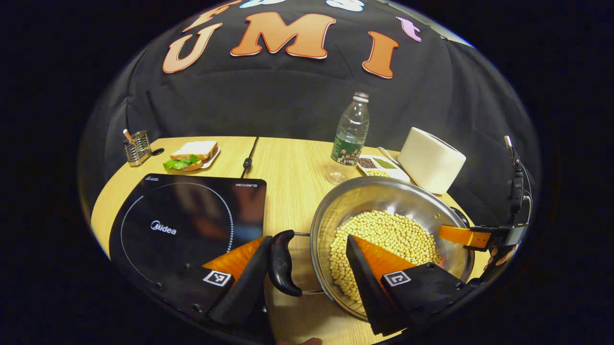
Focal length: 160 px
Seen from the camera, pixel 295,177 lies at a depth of 33.3 centimeters.
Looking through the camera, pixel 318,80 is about 42.5 centimeters away.
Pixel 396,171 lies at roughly 37.3 centimeters from the camera.
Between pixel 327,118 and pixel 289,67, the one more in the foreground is pixel 289,67.
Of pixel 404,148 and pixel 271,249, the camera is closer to pixel 271,249.
